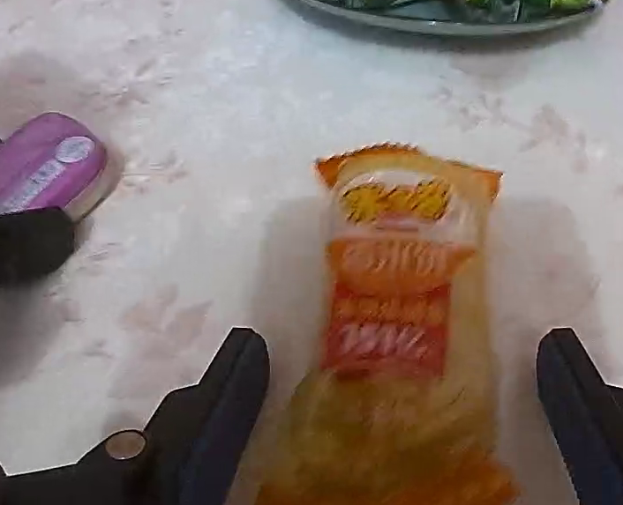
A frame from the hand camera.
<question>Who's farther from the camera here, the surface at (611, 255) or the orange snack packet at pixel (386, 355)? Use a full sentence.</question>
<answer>Of the surface at (611, 255) and the orange snack packet at pixel (386, 355), the one farther from the camera is the surface at (611, 255).</answer>
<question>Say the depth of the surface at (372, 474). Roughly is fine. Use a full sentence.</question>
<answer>Along the camera's viewing axis, the surface at (372, 474) is 10 cm out.</answer>
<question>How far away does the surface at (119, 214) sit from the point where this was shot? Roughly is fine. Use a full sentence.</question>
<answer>Seen from the camera, the surface at (119, 214) lies at a depth of 16 cm.</answer>
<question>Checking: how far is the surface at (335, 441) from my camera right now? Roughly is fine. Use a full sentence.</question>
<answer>The z-distance from the camera to the surface at (335, 441) is 10 cm.</answer>
